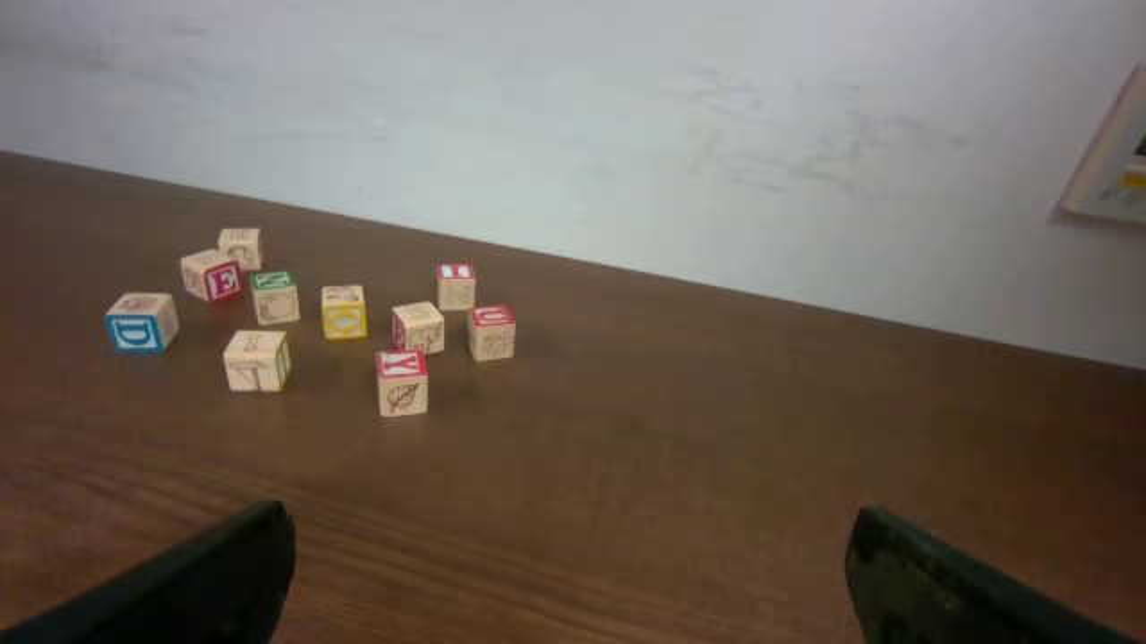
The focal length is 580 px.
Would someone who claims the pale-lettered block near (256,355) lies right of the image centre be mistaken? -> Yes.
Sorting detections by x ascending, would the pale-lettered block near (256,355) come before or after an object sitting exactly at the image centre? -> Before.
